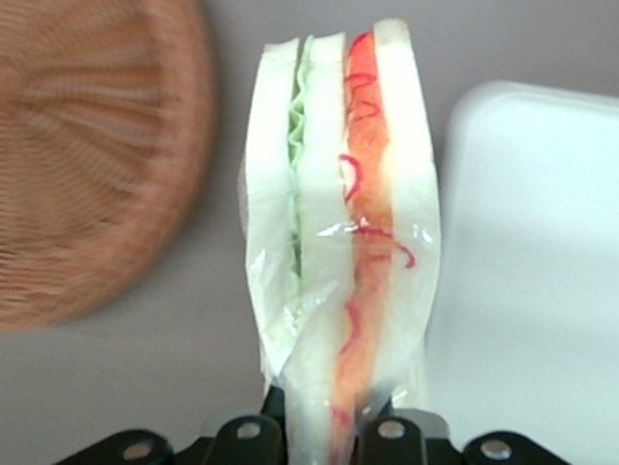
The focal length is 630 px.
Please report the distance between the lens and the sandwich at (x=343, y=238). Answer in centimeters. 16.0
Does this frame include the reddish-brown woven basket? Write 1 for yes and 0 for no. 1
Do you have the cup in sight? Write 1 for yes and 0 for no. 0
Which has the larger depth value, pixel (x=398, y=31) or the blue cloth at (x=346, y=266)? blue cloth not found
